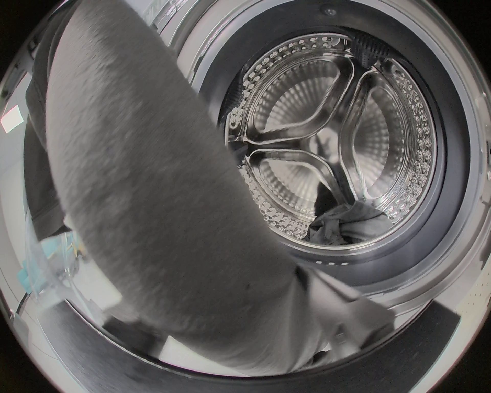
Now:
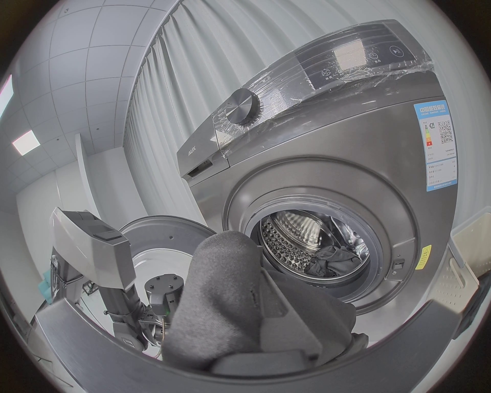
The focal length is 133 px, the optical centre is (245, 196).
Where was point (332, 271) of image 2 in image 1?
[351, 239]
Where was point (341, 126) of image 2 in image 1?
out of view
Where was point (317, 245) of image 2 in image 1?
[315, 210]
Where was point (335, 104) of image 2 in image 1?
out of view
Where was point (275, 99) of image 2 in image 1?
out of view
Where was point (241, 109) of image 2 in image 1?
out of view
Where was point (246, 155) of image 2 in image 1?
out of view
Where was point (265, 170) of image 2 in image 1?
out of view
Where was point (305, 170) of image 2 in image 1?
out of view
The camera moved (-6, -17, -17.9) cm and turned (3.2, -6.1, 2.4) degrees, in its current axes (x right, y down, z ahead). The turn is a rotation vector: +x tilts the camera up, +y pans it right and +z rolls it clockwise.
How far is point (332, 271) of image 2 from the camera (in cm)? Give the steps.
Match in image 1: (351, 239)
Lens distortion: too large to triangulate
Estimated depth ≈ 36.7 cm
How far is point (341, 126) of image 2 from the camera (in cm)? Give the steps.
Match in image 1: out of view, so can't triangulate
Estimated depth ≈ 13.1 cm
